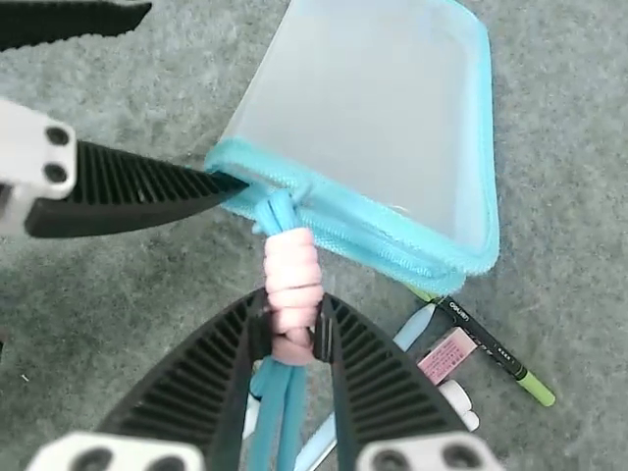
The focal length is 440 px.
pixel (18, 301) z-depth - 27.9 centimeters
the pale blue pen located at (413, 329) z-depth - 28.0 centimeters
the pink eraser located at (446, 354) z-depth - 27.1 centimeters
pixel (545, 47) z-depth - 29.9 centimeters
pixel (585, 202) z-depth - 28.0 centimeters
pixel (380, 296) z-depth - 28.6 centimeters
